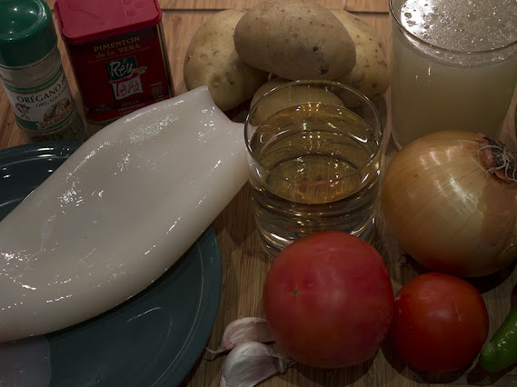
**Question:** In this picture, how far from the camera is the yellow onion? I need it in metres. Number only.
**Answer:** 0.480

**Question:** In this picture, how far from the camera is the potato near (221, 62)? I need it in metres. Number only.
**Answer:** 0.564

**Question:** In this picture, how far from the camera is the garlic clove near (243, 333)? I need it in metres. Number only.
**Answer:** 0.497

**Question:** In this picture, how far from the camera is the surface at (356, 261)? I need it in metres. Number only.
**Answer:** 0.457

